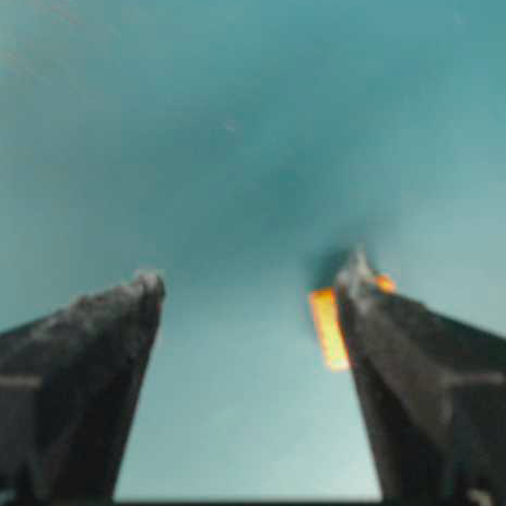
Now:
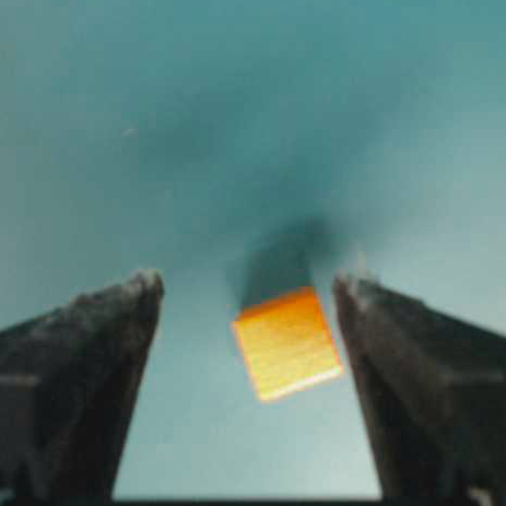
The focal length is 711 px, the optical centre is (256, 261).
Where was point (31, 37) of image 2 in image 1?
[147, 34]
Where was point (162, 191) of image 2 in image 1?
[250, 178]
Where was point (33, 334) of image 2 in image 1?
on the gripper
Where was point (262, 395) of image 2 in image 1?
[330, 363]
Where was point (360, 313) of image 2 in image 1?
on the gripper
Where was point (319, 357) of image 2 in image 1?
hidden
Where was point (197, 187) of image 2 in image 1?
[282, 177]
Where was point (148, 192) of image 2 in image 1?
[237, 178]
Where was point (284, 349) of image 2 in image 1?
hidden
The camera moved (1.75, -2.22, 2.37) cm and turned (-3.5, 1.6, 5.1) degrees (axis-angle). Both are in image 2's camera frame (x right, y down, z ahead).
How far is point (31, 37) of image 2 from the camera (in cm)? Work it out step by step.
Same point in image 1: (147, 34)
Lens distortion: small
Without the rotation = (147, 34) rotated by (3.5, -1.6, -5.1) degrees = (102, -4)
Shift in x = 102 - 31 = 71 px
Pixels from centre = 102 - 256 = -154 px
Depth = (focal length · move right - pixels from centre · move ahead) / shift = (711 · 1.75 - (-154) · 2.37) / 71 = (1244.25 - (-364.98)) / 71 = 1609.23 / 71 = 22.7 cm
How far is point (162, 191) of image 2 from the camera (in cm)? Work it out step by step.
Same point in image 1: (250, 178)
Lens distortion: small
Without the rotation = (250, 178) rotated by (3.5, -1.6, -5.1) degrees = (221, 135)
Shift in x = 221 - 162 = 59 px
Pixels from centre = 221 - 256 = -35 px
Depth = (focal length · move right - pixels from centre · move ahead) / shift = (711 · 1.75 - (-35) · 2.37) / 59 = (1244.25 - (-82.95)) / 59 = 1327.2 / 59 = 22.5 cm
